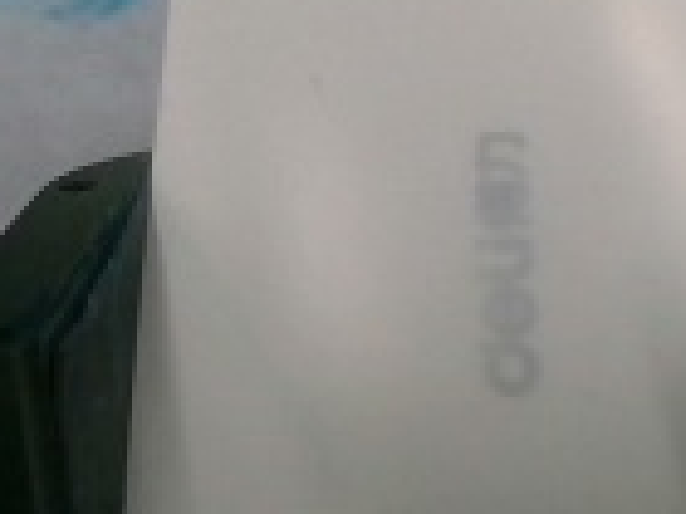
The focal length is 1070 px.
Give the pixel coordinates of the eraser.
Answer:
(507, 276)

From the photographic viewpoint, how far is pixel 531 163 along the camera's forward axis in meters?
0.091

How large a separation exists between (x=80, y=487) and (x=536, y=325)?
38mm

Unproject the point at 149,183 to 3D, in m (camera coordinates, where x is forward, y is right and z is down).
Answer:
(0.095, -0.017, -0.007)

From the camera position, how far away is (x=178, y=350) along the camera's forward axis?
0.090m

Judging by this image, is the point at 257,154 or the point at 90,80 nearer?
the point at 257,154

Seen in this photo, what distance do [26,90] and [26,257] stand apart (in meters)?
0.112

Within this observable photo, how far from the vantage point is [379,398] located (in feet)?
0.285

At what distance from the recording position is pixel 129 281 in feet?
0.292

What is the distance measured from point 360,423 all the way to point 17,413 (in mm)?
28

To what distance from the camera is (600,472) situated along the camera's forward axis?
0.085 m

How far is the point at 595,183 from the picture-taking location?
0.091 meters

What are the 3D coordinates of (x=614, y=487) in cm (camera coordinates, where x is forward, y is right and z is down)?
(8.5, 2.2, 1.8)

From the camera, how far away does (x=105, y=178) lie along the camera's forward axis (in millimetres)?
96

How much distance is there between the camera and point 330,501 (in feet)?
0.282
